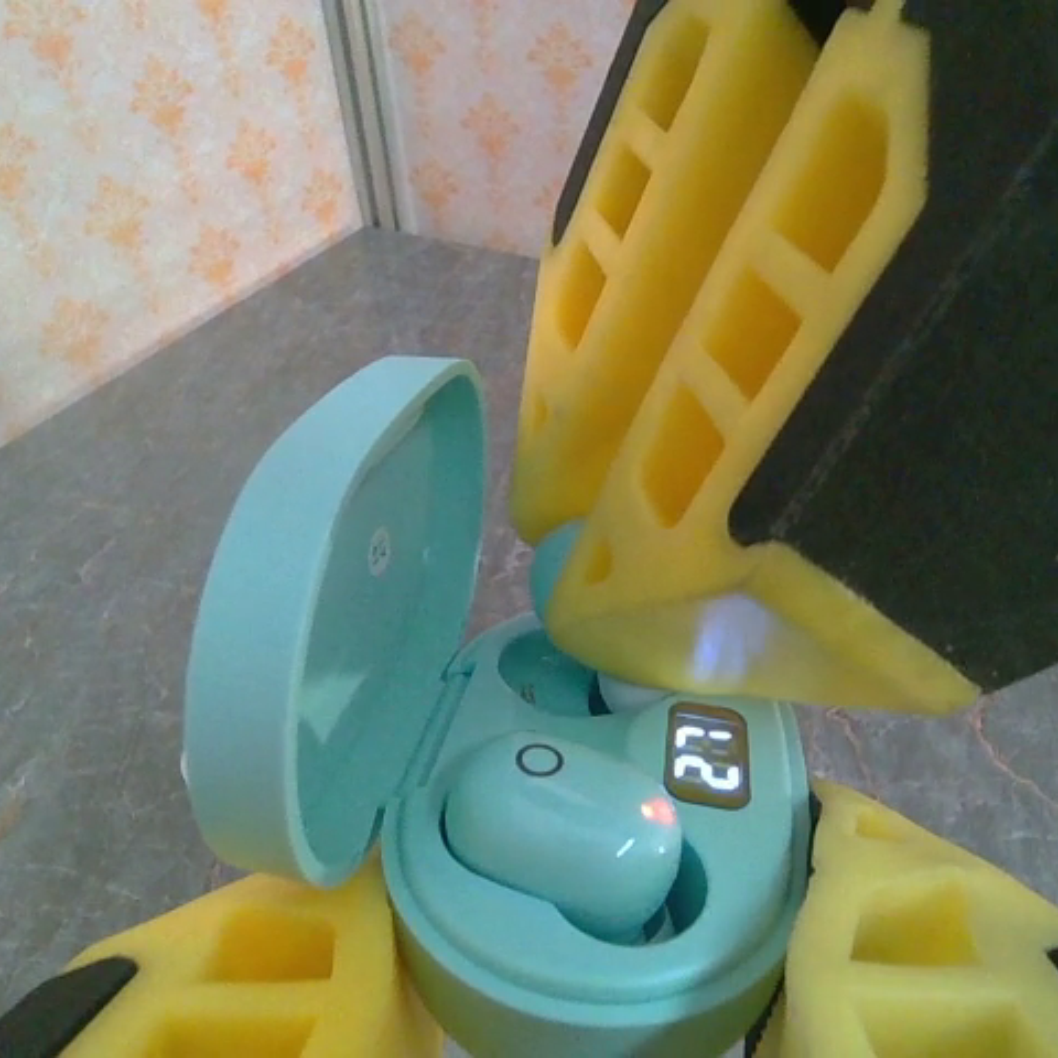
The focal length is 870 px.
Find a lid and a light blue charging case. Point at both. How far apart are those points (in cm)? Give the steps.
Lid: at (351, 563), depth ≈ 8.6 cm
Light blue charging case: at (336, 704), depth ≈ 8.3 cm
Gap in the image plane ≈ 1.3 cm
Depth gap = 8.6 - 8.3 = 0.3 cm
Straight-line distance = sqrt(gap in the image plane^2 + depth gap^2) = sqrt(1.3^2 + 0.3^2) = 1.3 cm
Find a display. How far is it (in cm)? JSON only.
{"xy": [708, 743], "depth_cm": 8.8}
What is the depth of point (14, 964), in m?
0.33
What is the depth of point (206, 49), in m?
0.66
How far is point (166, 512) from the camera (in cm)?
52.9
